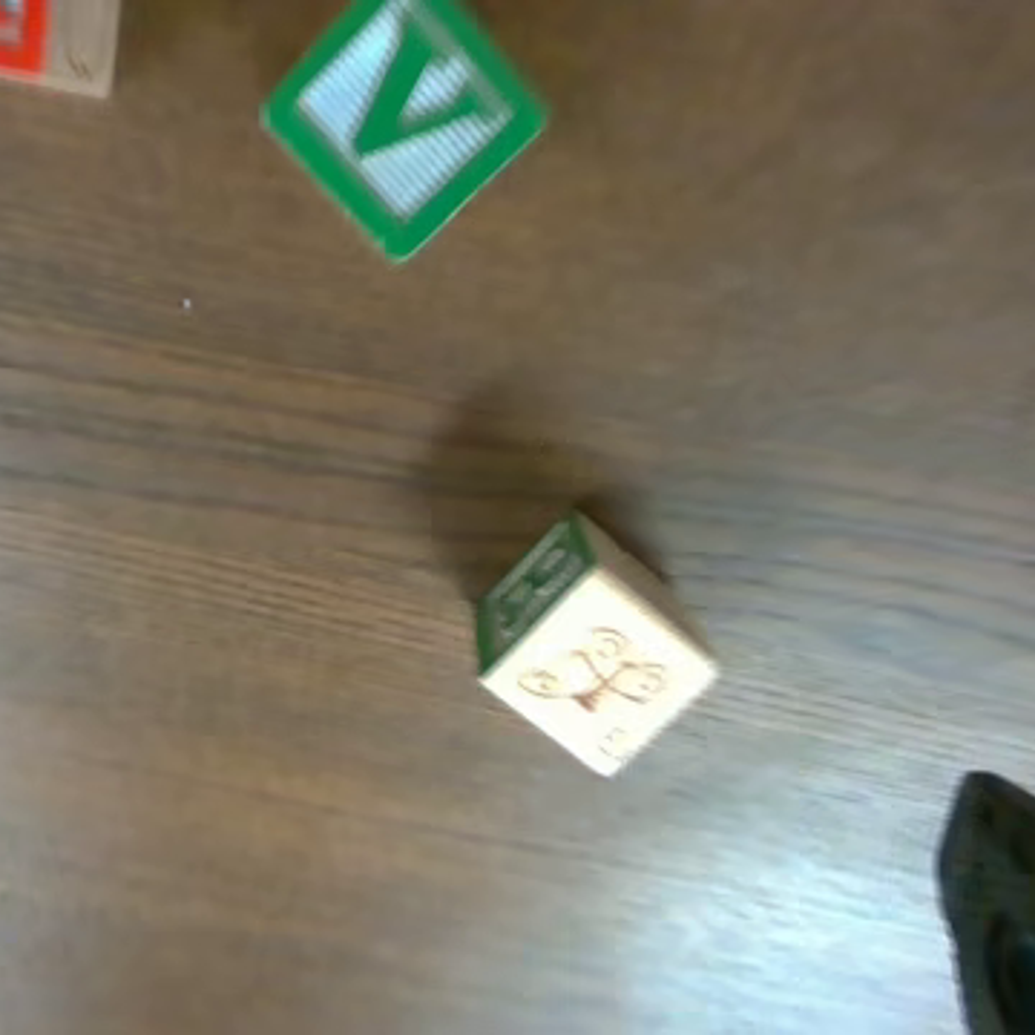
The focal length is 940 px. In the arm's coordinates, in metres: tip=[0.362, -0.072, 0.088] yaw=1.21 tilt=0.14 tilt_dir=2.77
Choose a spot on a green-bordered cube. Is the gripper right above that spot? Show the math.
Green-bordered cube: pixel (593, 651)
Going straight down, the gripper lands at: (428, 539)
Error right in the image ≈ 0.028 m
Error up in the image ≈ -0.009 m
Image right, in the arm's axes = (cos(yaw), sin(yaw)) = (cos(1.21), sin(1.21)) = (0.353, 0.936)
Image up, in the arm's axes = (-sin(yaw), cos(yaw)) = (-0.936, 0.353)
Move = error right * image right + error up * image up = 0.028 * (0.353, 0.936) + (-0.009) * (-0.936, 0.353) = (0.018, 0.023) m
Goal = tip + move = (0.362, -0.072) + (0.018, 0.023) = (0.380, -0.049) m
Distance to move = sqrt(0.018^2 + 0.023^2) = 0.029 m
Lined up (within 0.02 m)? 0.029 >= 0.02, so no
